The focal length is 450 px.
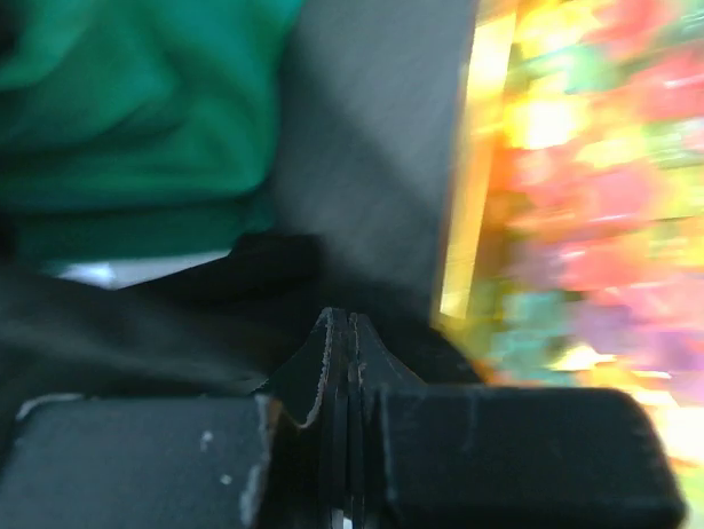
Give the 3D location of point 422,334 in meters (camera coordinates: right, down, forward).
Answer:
(0.034, 0.033, 0.212)

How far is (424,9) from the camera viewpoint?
186mm

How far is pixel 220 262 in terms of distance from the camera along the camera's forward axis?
0.225 meters

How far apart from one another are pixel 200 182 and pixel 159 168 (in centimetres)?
2.2

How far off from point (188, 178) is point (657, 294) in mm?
210

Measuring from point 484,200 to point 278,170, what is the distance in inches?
5.95

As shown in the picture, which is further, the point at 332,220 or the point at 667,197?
the point at 332,220

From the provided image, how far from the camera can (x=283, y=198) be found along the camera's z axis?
0.275 metres

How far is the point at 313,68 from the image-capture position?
23.8 cm

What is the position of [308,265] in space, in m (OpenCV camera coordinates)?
(-0.024, 0.000, 0.254)

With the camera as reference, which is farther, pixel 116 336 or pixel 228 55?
pixel 228 55

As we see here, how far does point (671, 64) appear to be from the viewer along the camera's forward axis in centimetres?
12.4

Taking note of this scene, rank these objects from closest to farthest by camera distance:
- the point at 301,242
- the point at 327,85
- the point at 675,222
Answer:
the point at 675,222
the point at 327,85
the point at 301,242

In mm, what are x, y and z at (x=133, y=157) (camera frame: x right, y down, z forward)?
(-103, -50, 211)

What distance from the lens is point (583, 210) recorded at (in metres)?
0.146

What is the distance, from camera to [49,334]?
0.521ft

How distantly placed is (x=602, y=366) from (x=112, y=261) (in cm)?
22.9

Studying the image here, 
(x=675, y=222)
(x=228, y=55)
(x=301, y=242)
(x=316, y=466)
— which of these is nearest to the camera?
(x=316, y=466)

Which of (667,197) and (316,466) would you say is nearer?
(316,466)

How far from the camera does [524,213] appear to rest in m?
0.159

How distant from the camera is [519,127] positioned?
0.155 meters

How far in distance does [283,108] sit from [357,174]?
0.069 metres

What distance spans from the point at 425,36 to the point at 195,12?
10.0cm
